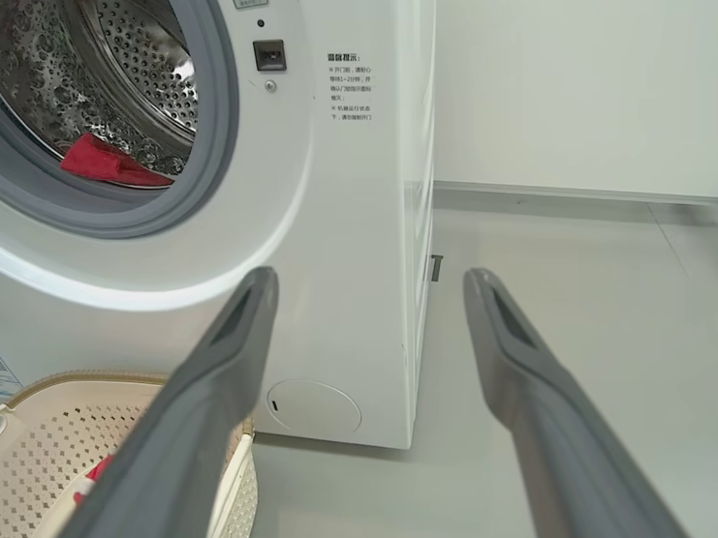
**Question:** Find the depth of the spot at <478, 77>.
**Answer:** 807 mm

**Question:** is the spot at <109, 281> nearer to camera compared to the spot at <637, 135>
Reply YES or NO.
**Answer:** YES

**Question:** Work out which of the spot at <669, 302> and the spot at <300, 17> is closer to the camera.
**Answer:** the spot at <300, 17>

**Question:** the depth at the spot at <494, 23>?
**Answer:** 744 mm

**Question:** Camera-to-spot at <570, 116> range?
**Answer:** 820 mm

